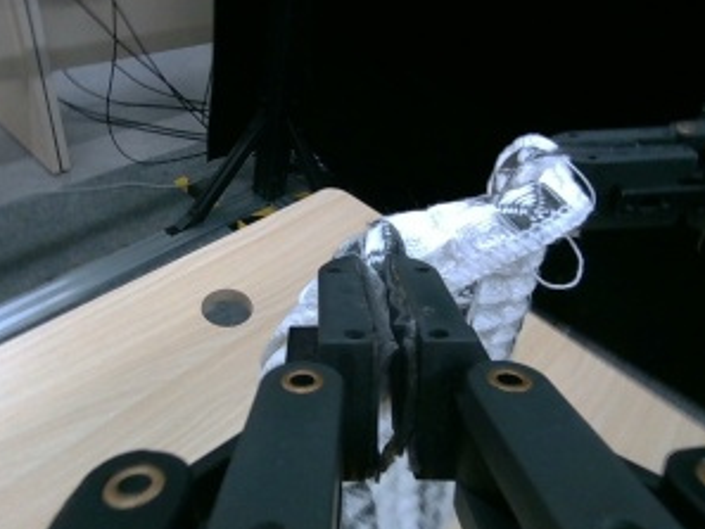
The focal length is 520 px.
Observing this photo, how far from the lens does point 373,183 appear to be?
1.409 m

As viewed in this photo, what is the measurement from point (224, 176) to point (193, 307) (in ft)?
3.439

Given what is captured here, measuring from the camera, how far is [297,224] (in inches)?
24.16

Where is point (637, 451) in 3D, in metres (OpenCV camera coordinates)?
(0.254, 0.168, 0.469)

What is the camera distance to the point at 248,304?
50.8cm

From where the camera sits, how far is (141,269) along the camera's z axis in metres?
1.394

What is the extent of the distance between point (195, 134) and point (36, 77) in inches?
22.70

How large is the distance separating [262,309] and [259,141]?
110.1 centimetres

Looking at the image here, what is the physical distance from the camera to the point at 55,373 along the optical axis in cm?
41.1

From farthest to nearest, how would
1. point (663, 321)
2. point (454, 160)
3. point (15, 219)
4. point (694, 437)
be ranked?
1. point (15, 219)
2. point (454, 160)
3. point (663, 321)
4. point (694, 437)

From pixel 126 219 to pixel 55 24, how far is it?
0.551 m

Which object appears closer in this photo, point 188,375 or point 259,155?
point 188,375

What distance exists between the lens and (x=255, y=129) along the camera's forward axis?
1.475 m

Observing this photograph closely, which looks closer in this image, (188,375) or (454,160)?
(188,375)

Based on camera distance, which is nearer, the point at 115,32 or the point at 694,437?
the point at 694,437

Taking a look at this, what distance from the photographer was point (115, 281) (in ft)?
4.396

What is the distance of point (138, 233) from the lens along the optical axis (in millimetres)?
1443

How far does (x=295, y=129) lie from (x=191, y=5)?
21.67 inches

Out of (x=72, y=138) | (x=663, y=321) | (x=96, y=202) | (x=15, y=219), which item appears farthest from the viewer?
(x=72, y=138)

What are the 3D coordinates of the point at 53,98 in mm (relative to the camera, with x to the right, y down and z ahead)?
(-872, -484, 1455)

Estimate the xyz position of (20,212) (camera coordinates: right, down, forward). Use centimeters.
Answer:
(-93.2, -14.6, 139.9)

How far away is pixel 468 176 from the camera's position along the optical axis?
3.881 ft

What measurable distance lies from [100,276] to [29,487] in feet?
3.545
